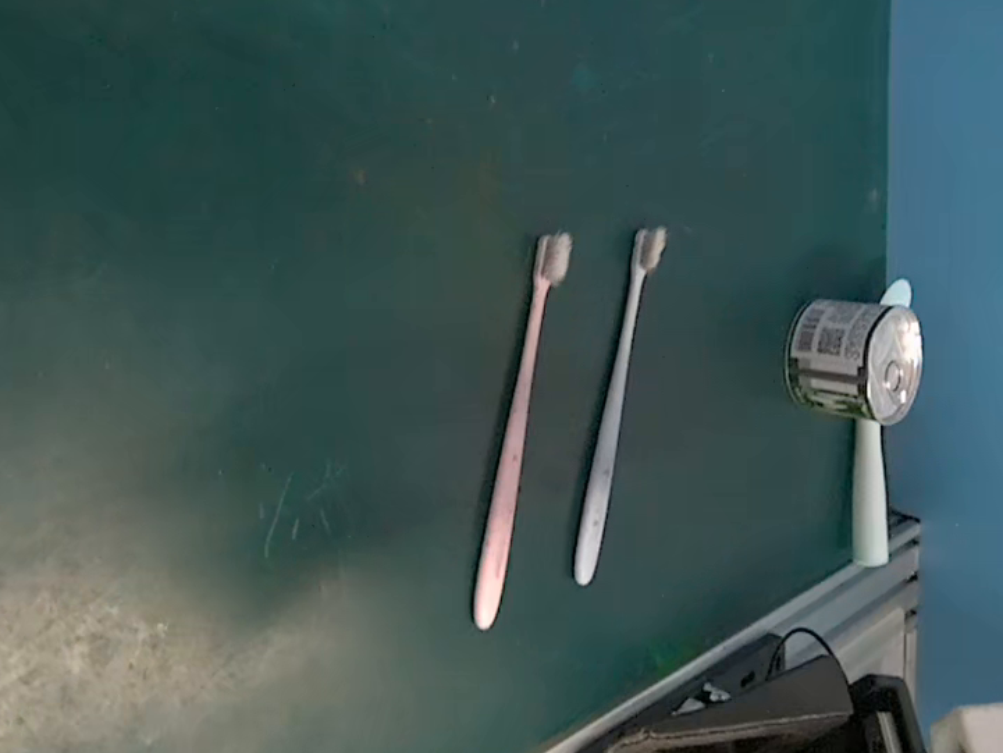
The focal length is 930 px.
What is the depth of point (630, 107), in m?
0.51
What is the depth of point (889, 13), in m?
0.70
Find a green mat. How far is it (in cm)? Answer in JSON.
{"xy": [3, 234], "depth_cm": 30.3}
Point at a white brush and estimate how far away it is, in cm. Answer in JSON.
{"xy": [611, 408], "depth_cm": 51.0}
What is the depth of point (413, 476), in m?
0.43
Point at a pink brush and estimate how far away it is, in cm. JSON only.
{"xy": [514, 436], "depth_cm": 46.1}
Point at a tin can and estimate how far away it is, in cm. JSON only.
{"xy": [859, 357], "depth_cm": 59.8}
